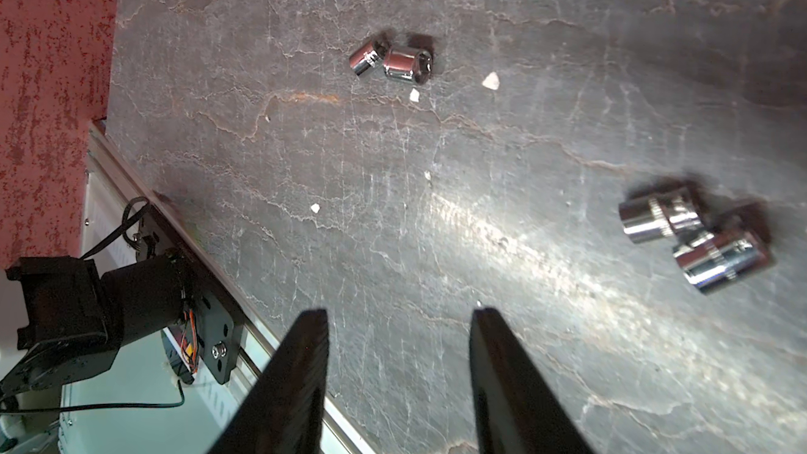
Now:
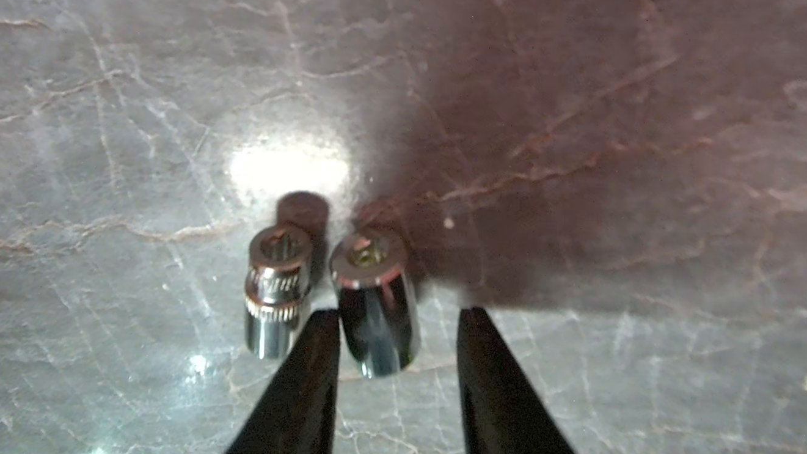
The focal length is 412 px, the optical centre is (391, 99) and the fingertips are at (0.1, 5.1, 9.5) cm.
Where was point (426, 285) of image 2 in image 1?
[772, 267]
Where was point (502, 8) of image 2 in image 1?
out of view
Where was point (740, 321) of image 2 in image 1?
out of view
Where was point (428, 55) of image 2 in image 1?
out of view
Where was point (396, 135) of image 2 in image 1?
[793, 156]
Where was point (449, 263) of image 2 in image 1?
[797, 259]
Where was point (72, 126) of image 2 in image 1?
[565, 81]
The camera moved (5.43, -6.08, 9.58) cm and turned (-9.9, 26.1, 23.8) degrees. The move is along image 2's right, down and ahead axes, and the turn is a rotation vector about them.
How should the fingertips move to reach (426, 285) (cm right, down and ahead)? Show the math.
Same point in image 1: (772, 267)
Lens distortion: small
Corrected for the turn = (772, 267) rotated by (9.9, -26.1, -23.8) degrees = (525, 70)
Disparity in y = 70 - 285 = -215 px
Pixels from centre = 70 - 99 = -29 px
Depth = (focal length × move down - pixels from centre × move ahead) / disparity = (412 × (-6.08) - (-29) × 9.58) / (-215) = (-2504.96 - (-277.82)) / (-215) = -2227.14 / (-215) = 10.4 cm
Right of the camera ≈ 0.9 cm
Down from the camera ≈ 4.3 cm
From the fingertips = (right, down, depth) - fingertips = (0.9, 4.3, 10.4) - (0.1, 5.1, 9.5) = (0.8, -0.8, 0.9) cm
Between the fingers? maybe
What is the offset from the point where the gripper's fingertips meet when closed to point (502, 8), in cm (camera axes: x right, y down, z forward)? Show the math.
Same point in image 1: out of view, so can't triangulate
Depth ≈ 8.0 cm
Right of the camera = (x - centre x) × depth / focal length = (502 - 391) × 8.0 / 412 = 2.2 cm
Down from the camera = (y - centre y) × depth / focal length = (8 - 99) × 8.0 / 412 = -1.8 cm
From the fingertips = (right, down, depth) - fingertips = (2.2, -1.8, 8.0) - (0.1, 5.1, 9.5) = (2.1, -6.9, -1.5) cm
Between the fingers? no
